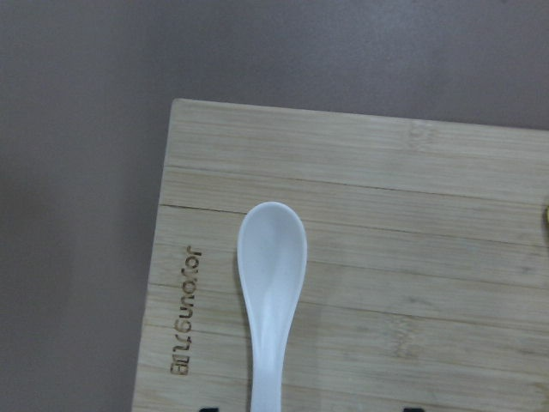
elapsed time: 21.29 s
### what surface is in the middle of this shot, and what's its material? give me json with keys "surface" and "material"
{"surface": "board", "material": "wood or bamboo"}

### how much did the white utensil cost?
i can't tell what it cost from a photo.

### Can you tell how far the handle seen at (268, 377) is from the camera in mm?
199 millimeters

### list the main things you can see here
white spoon, wooden board, grey tabletop

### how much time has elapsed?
21.29 s

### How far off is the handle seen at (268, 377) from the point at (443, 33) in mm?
223 millimeters

